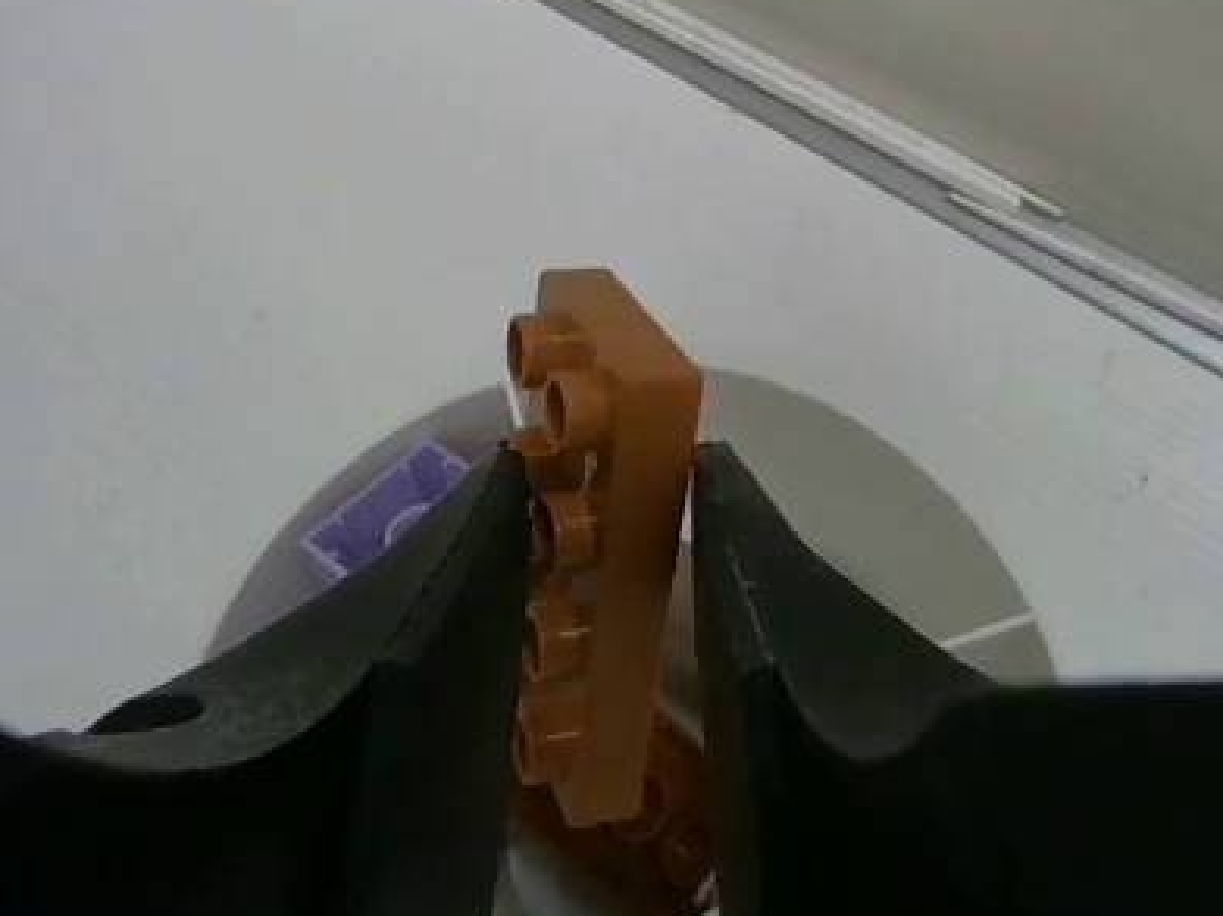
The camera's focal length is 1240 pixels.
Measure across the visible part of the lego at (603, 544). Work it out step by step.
Real size ~ 6.8 cm
Endpoints: (603, 270), (603, 823)
Size in pixels = 823 - 270 = 553 px
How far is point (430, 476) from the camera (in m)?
0.232
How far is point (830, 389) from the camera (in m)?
0.336
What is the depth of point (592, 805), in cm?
15.1
